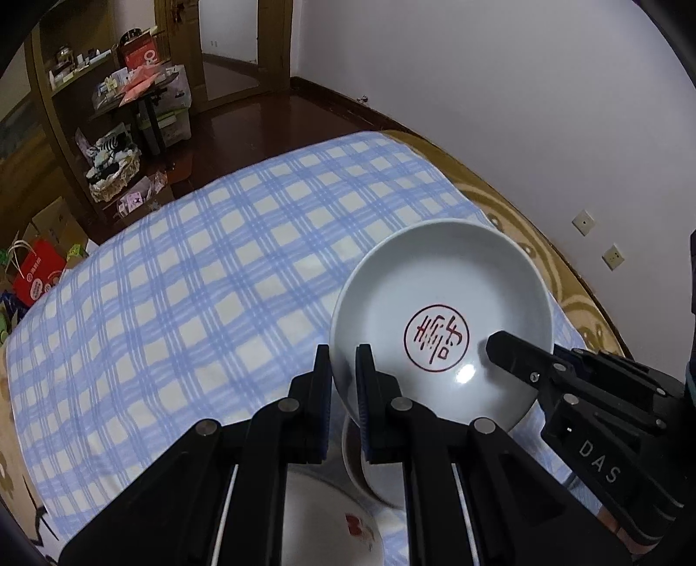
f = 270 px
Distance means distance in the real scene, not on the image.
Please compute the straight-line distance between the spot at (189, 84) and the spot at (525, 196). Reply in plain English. The distance is about 78.6 in.
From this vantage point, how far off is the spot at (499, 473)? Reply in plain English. It's about 1.8 in away.
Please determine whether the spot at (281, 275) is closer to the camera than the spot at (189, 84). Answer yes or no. yes
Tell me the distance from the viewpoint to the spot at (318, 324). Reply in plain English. That's 10.4 in.
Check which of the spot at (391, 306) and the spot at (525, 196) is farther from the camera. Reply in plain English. The spot at (525, 196) is farther.
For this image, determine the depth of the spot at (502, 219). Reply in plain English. It's roughly 15.8 in from the lens.
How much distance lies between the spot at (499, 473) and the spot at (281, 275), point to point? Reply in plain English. approx 10.9 in
